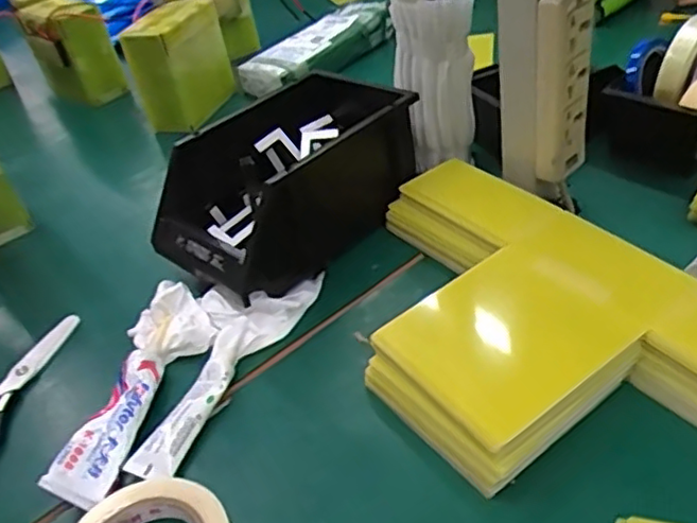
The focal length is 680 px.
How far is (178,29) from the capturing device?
87.6 centimetres

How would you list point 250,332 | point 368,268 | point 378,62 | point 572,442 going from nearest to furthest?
1. point 572,442
2. point 250,332
3. point 368,268
4. point 378,62

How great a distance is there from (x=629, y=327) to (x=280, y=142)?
395mm

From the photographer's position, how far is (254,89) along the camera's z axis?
3.233 ft

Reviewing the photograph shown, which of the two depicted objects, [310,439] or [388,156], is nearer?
[310,439]

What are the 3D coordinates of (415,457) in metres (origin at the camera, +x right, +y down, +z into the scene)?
(0.048, 0.141, 0.492)

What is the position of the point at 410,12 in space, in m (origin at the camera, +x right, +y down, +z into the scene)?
(0.057, -0.233, 0.631)

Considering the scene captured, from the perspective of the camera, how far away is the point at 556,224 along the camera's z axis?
582 mm

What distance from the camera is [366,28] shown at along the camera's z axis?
3.426ft

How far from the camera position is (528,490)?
0.460m

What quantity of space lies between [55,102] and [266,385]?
68.2 centimetres

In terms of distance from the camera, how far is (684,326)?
0.481 metres

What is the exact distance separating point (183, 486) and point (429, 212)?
1.122 feet

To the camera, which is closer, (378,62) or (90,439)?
(90,439)

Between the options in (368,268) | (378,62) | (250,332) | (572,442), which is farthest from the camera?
(378,62)

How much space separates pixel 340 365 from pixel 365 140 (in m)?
0.209

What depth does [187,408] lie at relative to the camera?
1.718 ft

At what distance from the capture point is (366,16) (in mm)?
1048

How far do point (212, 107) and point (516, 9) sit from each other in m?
0.560

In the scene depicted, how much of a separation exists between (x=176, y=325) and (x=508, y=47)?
37.8 cm

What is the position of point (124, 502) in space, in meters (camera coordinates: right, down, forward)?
(-0.151, 0.162, 0.461)

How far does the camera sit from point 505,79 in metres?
0.616
